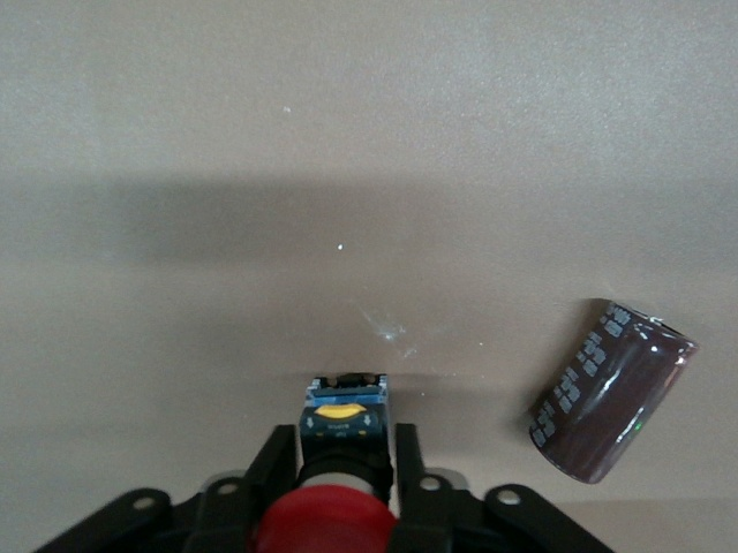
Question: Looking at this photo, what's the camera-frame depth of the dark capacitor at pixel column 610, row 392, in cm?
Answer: 15.4 cm from the camera.

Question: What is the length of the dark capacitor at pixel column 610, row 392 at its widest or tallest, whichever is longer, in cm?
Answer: Approximately 6.3 cm.

